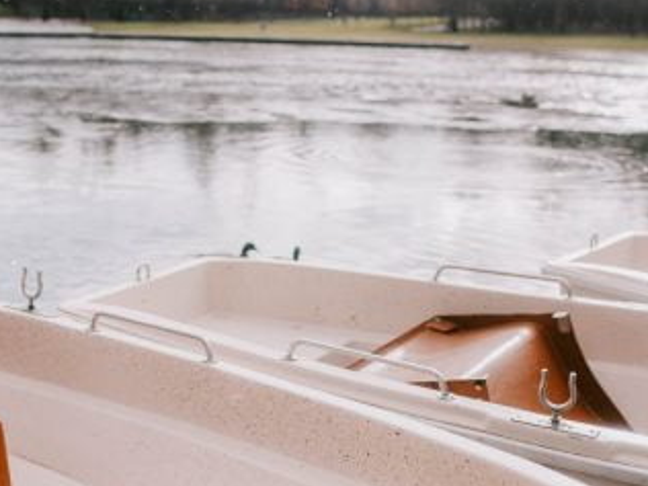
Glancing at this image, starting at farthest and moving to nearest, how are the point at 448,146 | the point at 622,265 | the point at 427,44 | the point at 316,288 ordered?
1. the point at 427,44
2. the point at 448,146
3. the point at 622,265
4. the point at 316,288

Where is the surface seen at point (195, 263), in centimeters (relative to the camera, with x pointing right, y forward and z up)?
(-65, 614, -10)

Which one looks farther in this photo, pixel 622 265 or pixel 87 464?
pixel 622 265

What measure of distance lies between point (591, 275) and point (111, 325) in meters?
2.75

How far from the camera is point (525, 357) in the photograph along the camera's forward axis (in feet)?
16.3

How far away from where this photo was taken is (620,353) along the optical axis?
5364 millimetres

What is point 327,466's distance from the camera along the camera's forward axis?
366 cm

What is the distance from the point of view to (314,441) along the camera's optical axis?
3683mm

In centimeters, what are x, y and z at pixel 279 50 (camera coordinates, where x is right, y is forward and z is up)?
(-223, 6115, 971)

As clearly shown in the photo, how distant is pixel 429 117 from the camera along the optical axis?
92.7ft

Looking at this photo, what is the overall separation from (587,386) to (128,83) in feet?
105

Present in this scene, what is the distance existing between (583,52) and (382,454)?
66.3 metres

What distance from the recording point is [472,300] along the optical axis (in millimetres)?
5618

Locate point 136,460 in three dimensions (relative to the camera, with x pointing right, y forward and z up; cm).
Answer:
(-63, 402, -73)

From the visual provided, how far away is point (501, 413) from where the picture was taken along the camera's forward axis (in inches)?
169

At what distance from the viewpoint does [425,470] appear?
3.47m

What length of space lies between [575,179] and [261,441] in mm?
15023

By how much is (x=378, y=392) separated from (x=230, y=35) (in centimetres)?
6911

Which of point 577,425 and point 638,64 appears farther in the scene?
point 638,64

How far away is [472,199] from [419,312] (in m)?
10.2

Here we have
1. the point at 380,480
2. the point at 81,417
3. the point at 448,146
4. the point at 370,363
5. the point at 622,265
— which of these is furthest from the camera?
the point at 448,146

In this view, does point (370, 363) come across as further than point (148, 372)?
Yes

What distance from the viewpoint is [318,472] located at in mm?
3663
